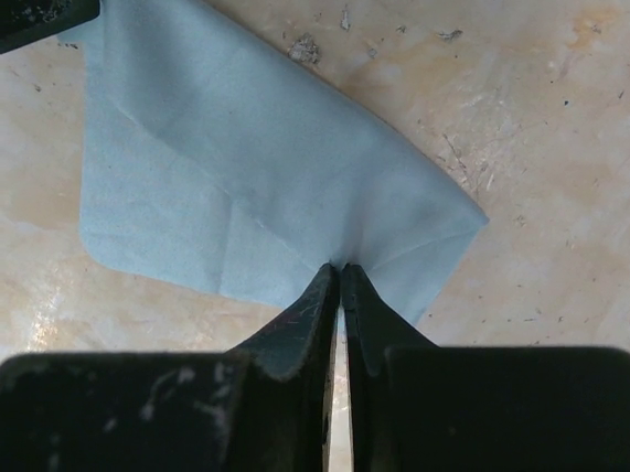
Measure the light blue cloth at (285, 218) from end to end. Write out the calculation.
Physical size ≈ 13.2 cm
Edge pixels: (86, 90), (424, 307)
Size in pixels = √((424 − 86)² + (307 − 90)²) = 402 px
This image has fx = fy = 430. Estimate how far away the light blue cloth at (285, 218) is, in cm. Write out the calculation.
Distance = focal length × physical size ÷ size in pixels = 430 × 13.2 ÷ 402 = 14.1 cm
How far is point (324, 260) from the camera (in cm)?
14.9
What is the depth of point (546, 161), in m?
0.139
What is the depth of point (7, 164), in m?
0.141
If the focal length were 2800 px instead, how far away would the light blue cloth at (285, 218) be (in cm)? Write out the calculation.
Distance = focal length × physical size ÷ size in pixels = 2800 × 13.2 ÷ 402 = 91.9 cm
